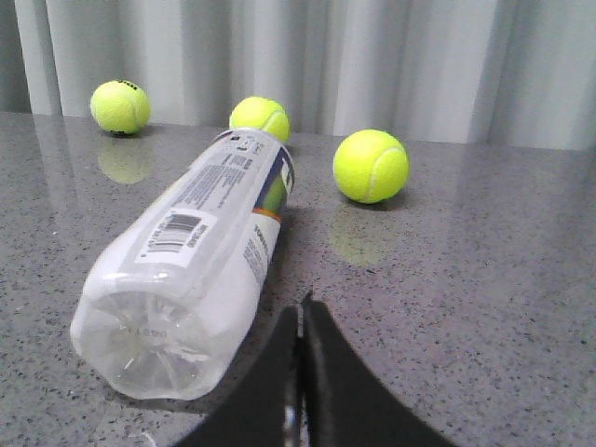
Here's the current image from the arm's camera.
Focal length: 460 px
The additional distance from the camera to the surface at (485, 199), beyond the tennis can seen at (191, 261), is 10.7 inches.
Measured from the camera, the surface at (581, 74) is 23.1 inches away.
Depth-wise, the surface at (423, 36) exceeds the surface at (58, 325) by 13.6 inches.
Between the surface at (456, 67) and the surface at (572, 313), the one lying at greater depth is the surface at (456, 67).
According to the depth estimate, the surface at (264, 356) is 3.4 inches from the camera.
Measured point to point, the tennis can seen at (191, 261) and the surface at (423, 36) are 20.4 inches apart.
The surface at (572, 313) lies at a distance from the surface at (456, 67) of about 15.7 inches.
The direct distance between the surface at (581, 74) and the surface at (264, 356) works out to 25.7 inches.
